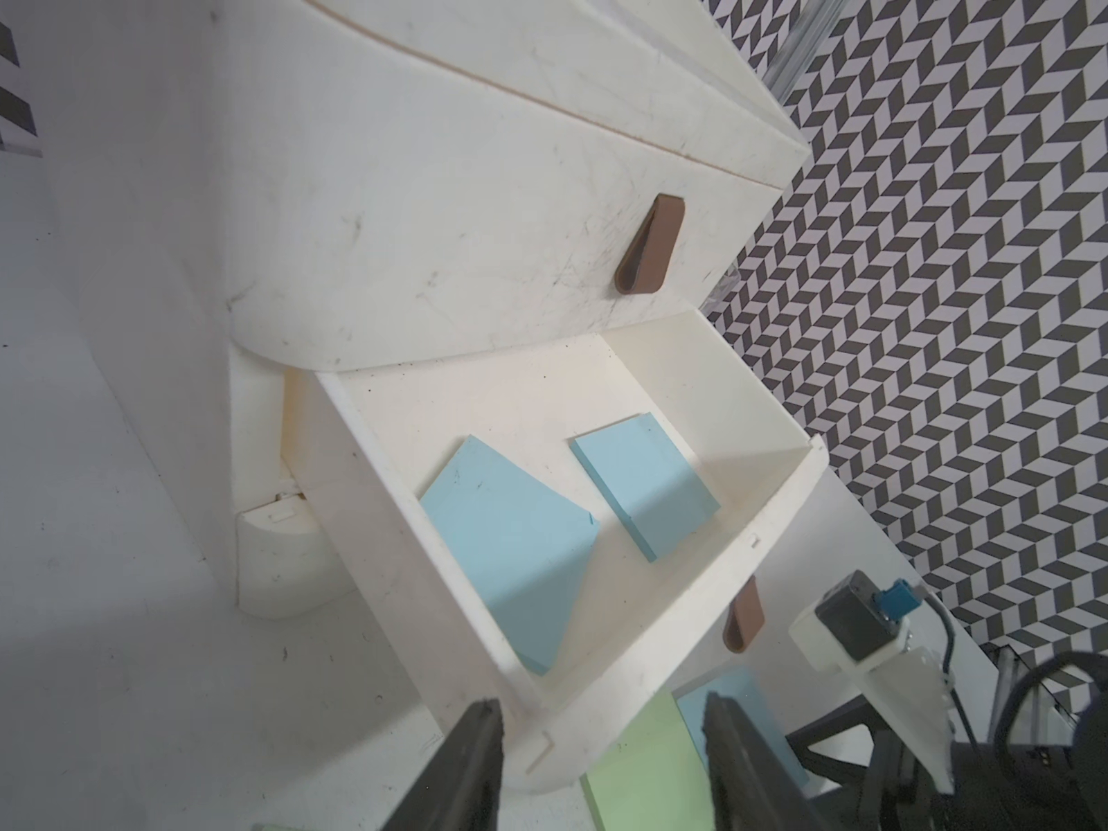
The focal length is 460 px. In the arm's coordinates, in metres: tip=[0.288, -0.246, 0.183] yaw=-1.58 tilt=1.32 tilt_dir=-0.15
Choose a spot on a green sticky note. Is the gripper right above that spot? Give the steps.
Green sticky note: at (648, 786)
Spot straight below the gripper: (532, 732)
Error right in the image: about 0.136 m
Error up in the image: about 0.030 m, ignoring height (the point only appears below the landing spot because of the viewpoint)
Image right, in the arm's axes = (cos(yaw), sin(yaw)) = (cos(-1.58), sin(-1.58)) = (-0.009, -1.000)
Image up, in the arm's axes = (-sin(yaw), cos(yaw)) = (1.000, -0.009)
Move = error right * image right + error up * image up = 0.136 * (-0.009, -1.000) + 0.030 * (1.000, -0.009) = (0.029, -0.136) m
Goal = tip + move = (0.288, -0.246) + (0.029, -0.136) = (0.317, -0.382) m
Distance to move = sqrt(0.029^2 + (-0.136)^2) = 0.139 m
Lined up (within 0.02 m)? 0.139 >= 0.02, so no
